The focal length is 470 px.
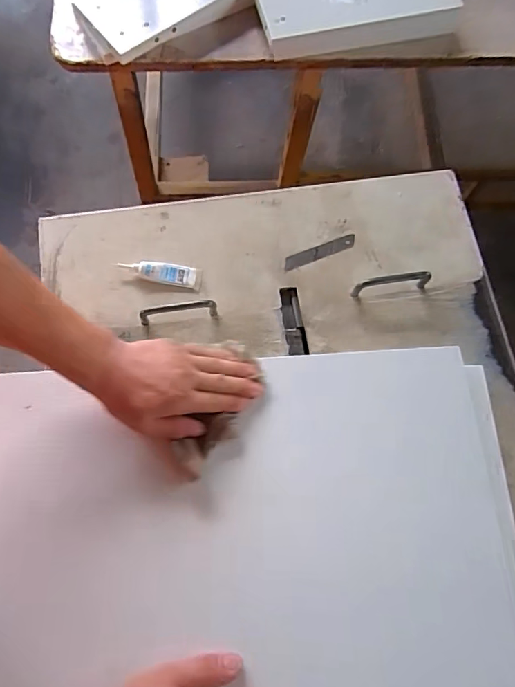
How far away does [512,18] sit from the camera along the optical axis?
81.9 cm

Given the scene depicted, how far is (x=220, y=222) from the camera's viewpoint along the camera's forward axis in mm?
640

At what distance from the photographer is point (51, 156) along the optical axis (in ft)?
5.37

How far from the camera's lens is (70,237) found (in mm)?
605

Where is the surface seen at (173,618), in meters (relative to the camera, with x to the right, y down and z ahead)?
(-0.088, 0.283, 0.459)

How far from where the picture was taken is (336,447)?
0.54 m

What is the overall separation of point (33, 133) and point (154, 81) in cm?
65.4

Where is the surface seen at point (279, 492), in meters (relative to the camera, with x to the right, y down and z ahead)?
(0.021, 0.170, 0.520)

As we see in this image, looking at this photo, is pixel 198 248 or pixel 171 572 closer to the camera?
pixel 171 572

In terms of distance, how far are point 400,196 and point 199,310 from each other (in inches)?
12.74

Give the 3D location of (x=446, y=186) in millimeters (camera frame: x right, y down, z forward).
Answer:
(254, -212, 682)

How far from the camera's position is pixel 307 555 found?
19.76 inches

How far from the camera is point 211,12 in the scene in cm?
76.2

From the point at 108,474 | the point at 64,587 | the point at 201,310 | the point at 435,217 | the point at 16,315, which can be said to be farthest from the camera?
the point at 435,217

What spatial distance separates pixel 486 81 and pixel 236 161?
827 millimetres

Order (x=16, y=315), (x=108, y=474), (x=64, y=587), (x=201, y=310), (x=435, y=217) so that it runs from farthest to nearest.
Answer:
(x=435, y=217) → (x=201, y=310) → (x=108, y=474) → (x=64, y=587) → (x=16, y=315)

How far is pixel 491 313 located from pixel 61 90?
5.903ft

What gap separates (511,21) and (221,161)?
1.05m

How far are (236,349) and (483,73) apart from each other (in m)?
1.54

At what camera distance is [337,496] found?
0.53 meters

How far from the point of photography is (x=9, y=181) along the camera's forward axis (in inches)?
61.49

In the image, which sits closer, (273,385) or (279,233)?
(273,385)

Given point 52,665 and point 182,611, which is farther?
point 182,611
